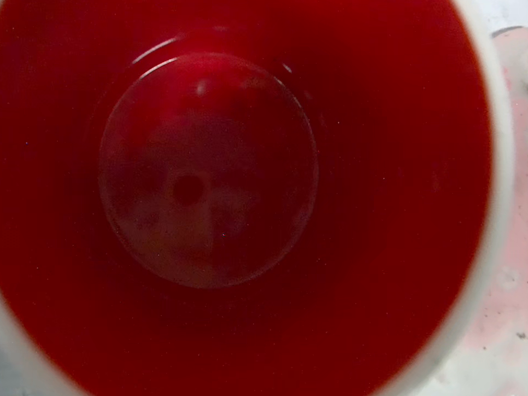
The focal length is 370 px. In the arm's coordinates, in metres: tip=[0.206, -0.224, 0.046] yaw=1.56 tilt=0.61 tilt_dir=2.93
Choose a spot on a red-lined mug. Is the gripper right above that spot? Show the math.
Red-lined mug: pixel (216, 145)
Going straight down, the gripper lands at: (208, 313)
Gap right in the picture ~ 0.001 m
Gap up in the picture ~ 0.056 m
Picture right, in the arm's axes = (cos(yaw), sin(yaw)) = (cos(1.56), sin(1.56)) = (0.011, 1.000)
Picture up, in the arm's axes = (-sin(yaw), cos(yaw)) = (-1.000, 0.011)
Move = gap right * picture right + gap up * picture up = 0.001 * (0.011, 1.000) + 0.056 * (-1.000, 0.011) = (-0.056, 0.002) m
Target = tip + move = (0.206, -0.224) + (-0.056, 0.002) = (0.150, -0.222) m
Length of the move = sqrt((-0.056)**2 + 0.002**2) = 0.056 m
Lined up (within 0.02 m)? 0.056 >= 0.02, so no
